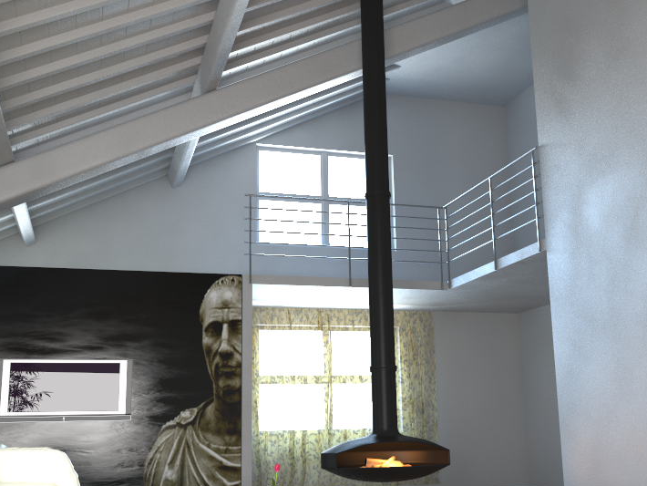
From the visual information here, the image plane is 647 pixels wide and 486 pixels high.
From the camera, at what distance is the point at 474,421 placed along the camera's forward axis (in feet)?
37.4

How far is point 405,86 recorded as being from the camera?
11929 mm

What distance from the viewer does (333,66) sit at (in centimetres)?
835

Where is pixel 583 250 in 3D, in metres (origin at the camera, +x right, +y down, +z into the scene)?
(2.31, 0.07, 7.13)

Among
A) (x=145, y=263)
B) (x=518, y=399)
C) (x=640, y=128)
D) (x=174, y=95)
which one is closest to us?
(x=640, y=128)

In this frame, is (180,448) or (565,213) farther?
(180,448)

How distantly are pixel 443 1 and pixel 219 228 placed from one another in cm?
414

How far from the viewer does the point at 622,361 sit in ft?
21.3

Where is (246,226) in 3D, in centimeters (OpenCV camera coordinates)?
(-105, -22, 1114)

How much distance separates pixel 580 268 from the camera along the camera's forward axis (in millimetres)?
7165

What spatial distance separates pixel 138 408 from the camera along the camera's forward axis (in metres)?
8.61

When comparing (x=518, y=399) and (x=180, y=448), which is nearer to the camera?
(x=180, y=448)

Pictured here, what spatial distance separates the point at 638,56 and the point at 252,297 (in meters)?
5.47

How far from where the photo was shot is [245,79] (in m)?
8.06

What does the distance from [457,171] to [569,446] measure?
230 inches

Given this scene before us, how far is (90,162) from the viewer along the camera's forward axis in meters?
7.45

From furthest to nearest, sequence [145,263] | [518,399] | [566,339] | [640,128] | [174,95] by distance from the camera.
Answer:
[518,399]
[145,263]
[174,95]
[566,339]
[640,128]

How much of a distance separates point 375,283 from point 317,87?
2279mm

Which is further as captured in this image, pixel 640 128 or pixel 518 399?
pixel 518 399

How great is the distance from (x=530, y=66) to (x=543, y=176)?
13.1 feet

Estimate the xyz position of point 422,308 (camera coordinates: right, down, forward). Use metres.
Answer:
(1.39, 0.92, 11.32)

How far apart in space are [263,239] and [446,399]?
3437 mm

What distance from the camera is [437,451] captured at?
737 cm
